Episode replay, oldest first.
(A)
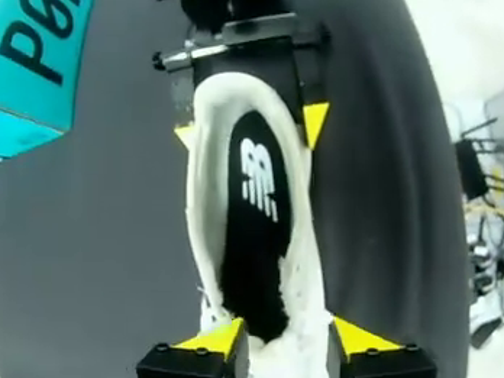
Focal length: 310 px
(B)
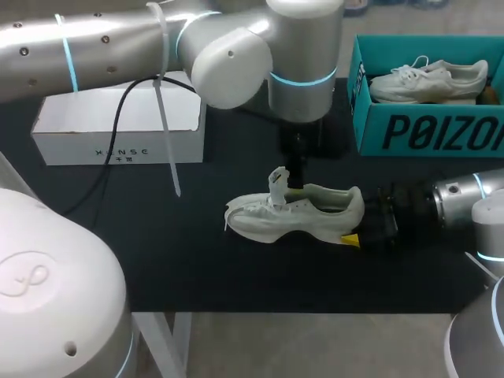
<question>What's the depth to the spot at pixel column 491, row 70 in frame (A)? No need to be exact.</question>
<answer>About 37in.</answer>
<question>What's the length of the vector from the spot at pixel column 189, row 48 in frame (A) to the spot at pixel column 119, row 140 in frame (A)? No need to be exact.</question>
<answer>About 5in.</answer>
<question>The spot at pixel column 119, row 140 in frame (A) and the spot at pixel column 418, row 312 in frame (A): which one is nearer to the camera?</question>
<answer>The spot at pixel column 418, row 312 in frame (A).</answer>
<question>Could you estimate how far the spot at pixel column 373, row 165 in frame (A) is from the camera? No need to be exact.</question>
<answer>About 10in.</answer>
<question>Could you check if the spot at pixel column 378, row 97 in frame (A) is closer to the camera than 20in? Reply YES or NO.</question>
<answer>YES.</answer>
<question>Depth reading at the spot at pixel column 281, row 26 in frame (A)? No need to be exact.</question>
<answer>About 9in.</answer>
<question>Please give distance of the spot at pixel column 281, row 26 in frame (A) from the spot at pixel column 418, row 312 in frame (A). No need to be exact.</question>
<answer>About 11in.</answer>
